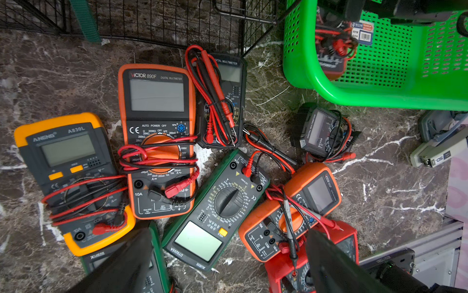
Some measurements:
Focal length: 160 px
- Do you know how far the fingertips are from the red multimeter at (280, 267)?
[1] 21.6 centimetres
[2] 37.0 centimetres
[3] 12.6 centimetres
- 1
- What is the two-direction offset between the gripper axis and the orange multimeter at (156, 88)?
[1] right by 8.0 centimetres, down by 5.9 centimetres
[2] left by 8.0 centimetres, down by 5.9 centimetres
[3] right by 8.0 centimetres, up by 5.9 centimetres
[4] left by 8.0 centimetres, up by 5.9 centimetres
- 4
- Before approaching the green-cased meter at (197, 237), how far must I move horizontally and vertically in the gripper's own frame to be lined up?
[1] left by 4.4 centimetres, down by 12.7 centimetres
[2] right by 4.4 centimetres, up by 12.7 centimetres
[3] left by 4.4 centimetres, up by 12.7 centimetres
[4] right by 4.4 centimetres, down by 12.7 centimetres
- 1
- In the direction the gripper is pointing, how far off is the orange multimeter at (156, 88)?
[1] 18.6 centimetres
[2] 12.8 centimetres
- 2
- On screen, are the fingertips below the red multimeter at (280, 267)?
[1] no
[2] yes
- 1
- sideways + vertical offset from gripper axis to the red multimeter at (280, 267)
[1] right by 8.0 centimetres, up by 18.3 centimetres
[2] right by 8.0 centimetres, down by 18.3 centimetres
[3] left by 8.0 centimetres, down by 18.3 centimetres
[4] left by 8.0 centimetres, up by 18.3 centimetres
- 2
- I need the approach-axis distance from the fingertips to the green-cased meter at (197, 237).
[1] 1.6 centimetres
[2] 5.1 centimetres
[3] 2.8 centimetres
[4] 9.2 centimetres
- 4
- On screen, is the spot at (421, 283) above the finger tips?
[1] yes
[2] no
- 2
